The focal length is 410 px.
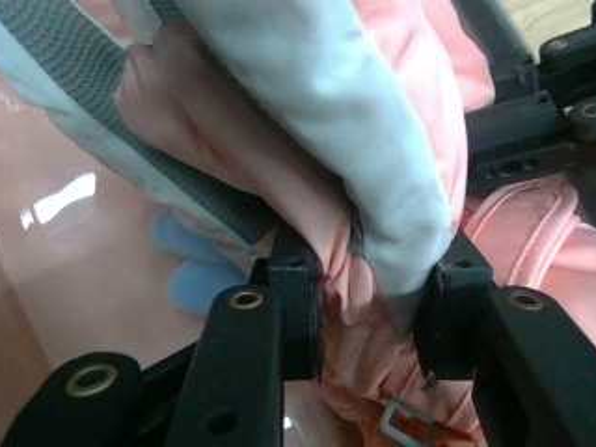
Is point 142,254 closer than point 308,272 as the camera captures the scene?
No

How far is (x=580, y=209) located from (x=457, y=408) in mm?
96

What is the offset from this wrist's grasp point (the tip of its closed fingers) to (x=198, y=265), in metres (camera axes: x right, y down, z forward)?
(-0.058, 0.010, 0.057)

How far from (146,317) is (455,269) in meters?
0.127

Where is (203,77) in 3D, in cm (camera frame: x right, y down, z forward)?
(-1.7, -2.6, 7.4)

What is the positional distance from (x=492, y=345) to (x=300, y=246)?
4.0 cm

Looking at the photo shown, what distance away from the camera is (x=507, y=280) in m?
0.086

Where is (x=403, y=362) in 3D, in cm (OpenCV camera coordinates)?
(2.4, 3.2, 9.1)

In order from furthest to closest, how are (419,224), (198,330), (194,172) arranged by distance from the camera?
(198,330)
(194,172)
(419,224)

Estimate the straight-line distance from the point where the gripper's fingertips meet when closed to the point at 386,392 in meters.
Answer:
0.037

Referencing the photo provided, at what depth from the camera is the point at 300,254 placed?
81mm

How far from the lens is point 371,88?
60mm

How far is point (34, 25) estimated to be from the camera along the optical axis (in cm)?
8.1

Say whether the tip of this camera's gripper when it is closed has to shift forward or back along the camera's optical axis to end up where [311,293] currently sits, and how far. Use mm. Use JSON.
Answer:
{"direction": "back", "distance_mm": 33}

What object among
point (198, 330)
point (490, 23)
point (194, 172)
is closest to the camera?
point (194, 172)

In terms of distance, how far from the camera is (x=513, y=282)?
0.281 ft

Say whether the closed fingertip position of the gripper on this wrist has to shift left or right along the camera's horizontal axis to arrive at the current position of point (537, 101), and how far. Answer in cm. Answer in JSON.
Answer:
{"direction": "right", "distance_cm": 3.6}

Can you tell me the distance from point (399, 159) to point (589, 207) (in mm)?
110

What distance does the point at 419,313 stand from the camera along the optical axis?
0.083m

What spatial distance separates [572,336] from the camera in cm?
5.9

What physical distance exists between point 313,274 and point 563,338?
0.144 feet

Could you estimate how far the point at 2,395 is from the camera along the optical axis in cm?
13.9

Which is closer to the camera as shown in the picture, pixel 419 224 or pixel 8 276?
pixel 419 224

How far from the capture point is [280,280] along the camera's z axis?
0.079 meters

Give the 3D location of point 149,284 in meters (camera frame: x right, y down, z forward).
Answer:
(-0.059, 0.024, 0.165)

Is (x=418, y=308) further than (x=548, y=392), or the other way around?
(x=418, y=308)
